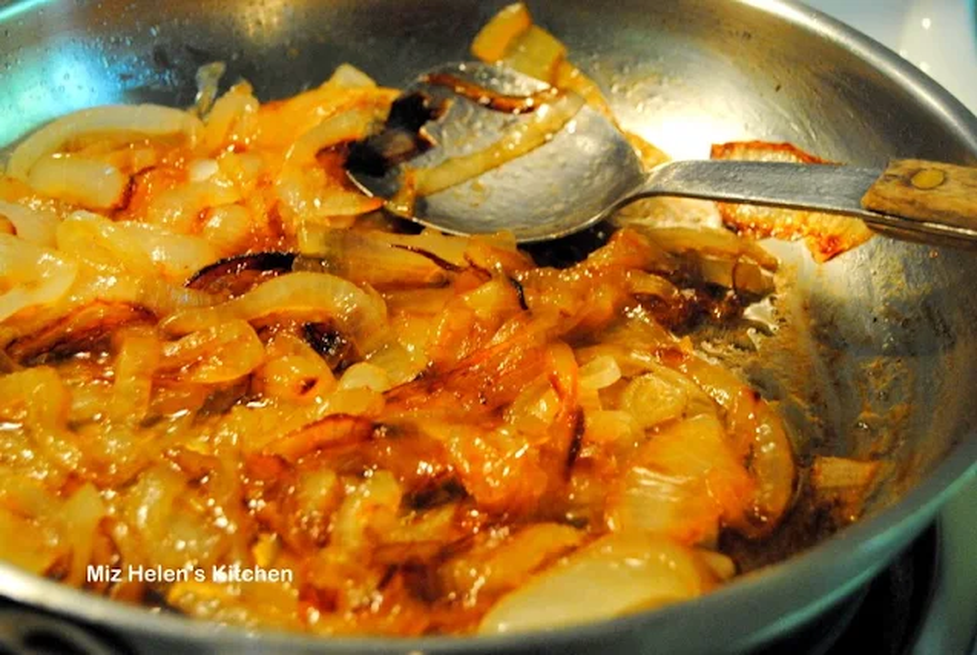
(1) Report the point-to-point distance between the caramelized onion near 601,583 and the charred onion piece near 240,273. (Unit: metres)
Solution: 0.143 m
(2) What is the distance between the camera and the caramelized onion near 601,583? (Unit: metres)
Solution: 0.295 m
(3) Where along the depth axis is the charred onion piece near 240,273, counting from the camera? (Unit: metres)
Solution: 0.384 m
